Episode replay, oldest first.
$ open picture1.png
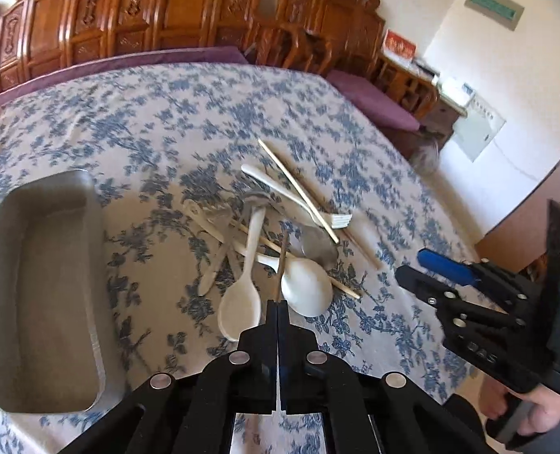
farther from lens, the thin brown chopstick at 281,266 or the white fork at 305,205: the white fork
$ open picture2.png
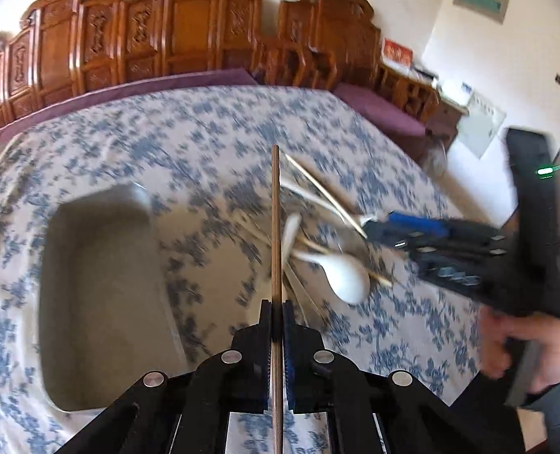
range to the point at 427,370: 8 inches
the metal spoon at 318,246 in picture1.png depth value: 11 inches
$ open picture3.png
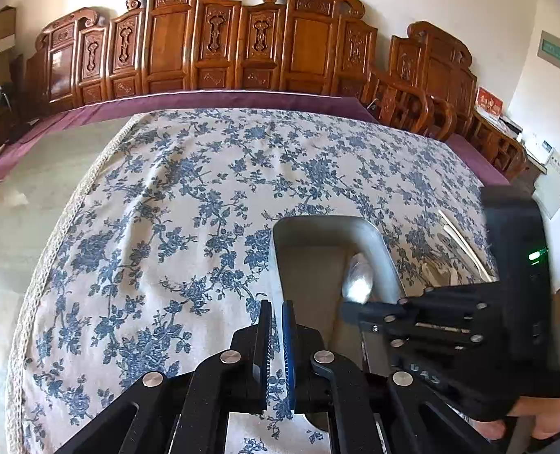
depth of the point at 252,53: 40 inches
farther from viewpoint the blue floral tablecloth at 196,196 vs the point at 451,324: the blue floral tablecloth at 196,196
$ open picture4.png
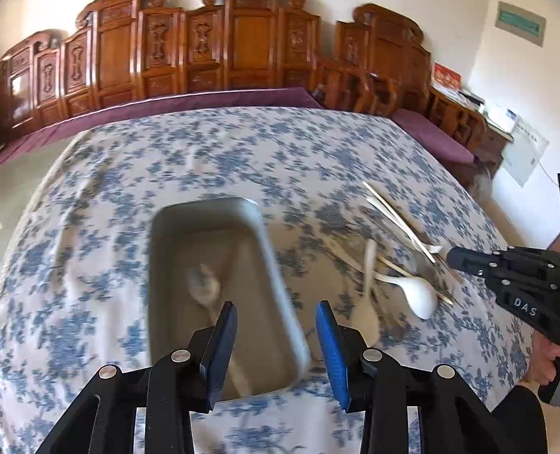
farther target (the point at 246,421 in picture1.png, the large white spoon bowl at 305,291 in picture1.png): the large white spoon bowl at 305,291 in picture1.png
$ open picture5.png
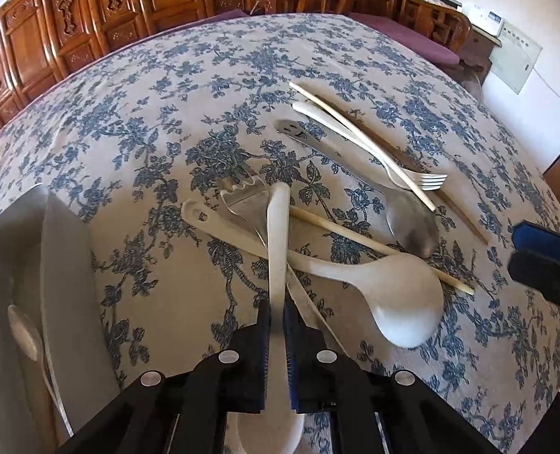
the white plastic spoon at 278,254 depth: 5 inches
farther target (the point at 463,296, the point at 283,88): the point at 283,88
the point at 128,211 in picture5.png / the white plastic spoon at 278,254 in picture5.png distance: 5 inches
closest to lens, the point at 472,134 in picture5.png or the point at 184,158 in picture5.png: the point at 184,158 in picture5.png
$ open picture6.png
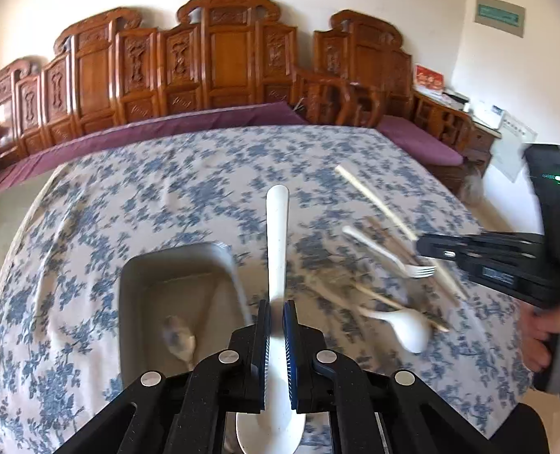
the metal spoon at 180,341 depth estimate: 9 inches
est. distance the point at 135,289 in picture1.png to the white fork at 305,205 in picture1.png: 8 inches
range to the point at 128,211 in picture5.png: 6 inches
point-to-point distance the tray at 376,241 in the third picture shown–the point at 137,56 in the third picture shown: 55 inches
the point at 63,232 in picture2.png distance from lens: 8 inches
